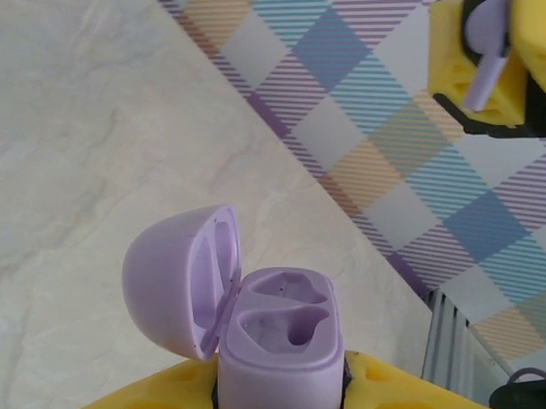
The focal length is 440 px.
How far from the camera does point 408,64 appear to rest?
622 mm

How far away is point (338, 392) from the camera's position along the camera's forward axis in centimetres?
6.6

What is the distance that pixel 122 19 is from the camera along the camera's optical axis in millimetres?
562

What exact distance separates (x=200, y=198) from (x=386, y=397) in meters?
0.404

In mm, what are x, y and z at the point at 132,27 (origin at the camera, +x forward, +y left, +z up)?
(566, 178, 225)

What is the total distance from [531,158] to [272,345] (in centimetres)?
64.0

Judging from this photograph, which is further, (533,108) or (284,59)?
(284,59)

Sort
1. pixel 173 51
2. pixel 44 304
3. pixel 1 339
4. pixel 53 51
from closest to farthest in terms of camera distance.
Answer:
1. pixel 1 339
2. pixel 44 304
3. pixel 53 51
4. pixel 173 51

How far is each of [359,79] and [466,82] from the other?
1.718ft

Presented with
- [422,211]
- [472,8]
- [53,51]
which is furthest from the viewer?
[422,211]

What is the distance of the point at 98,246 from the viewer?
1.138 ft

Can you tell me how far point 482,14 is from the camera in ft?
0.422

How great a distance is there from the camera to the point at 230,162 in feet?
1.755

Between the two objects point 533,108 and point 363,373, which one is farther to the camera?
point 533,108

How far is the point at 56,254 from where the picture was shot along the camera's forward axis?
320 millimetres

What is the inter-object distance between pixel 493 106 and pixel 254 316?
140mm

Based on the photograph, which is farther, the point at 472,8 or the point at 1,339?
the point at 1,339

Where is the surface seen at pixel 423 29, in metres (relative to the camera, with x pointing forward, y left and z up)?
(0.599, -0.204, 0.236)

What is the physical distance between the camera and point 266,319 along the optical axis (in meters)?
0.077

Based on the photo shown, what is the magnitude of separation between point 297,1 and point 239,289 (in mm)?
648

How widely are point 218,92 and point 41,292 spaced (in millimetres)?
390

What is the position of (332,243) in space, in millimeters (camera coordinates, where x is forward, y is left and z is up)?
(580, -78, -52)

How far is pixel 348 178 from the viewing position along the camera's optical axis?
71.7 cm
